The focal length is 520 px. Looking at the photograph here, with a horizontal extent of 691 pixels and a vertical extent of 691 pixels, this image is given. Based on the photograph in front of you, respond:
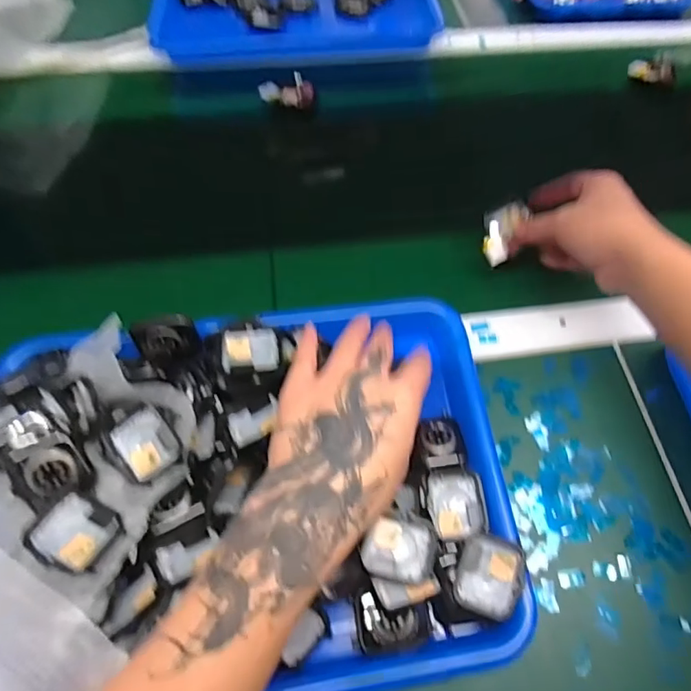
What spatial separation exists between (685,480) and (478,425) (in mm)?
155

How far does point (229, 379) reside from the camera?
14.62 inches

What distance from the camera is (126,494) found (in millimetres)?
332

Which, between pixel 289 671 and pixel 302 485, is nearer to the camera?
pixel 302 485

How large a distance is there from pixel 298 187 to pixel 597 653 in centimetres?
94.3

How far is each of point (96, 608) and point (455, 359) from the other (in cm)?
26.5

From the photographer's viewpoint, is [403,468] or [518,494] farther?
[518,494]

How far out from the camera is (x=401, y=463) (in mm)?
295

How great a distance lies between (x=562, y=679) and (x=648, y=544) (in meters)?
0.103

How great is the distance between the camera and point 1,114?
0.662 m

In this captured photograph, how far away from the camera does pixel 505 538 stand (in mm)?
312

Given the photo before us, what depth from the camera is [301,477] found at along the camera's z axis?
0.265 m

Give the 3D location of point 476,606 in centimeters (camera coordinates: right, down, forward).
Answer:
(7.8, 15.5, 30.0)

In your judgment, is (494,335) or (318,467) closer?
(318,467)

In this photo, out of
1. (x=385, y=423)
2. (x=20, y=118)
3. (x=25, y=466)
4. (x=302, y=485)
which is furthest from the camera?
(x=20, y=118)

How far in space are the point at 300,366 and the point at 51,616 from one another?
182mm

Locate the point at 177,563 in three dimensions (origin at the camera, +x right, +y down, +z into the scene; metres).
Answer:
(-0.096, 0.128, 0.319)

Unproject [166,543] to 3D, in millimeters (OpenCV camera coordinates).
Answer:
(-108, 122, 335)

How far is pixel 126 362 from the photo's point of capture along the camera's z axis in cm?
40.2

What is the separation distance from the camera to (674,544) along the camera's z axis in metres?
0.328

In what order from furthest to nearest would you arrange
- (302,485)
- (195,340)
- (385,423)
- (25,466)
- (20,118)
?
(20,118), (195,340), (25,466), (385,423), (302,485)

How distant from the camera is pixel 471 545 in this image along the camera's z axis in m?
0.314
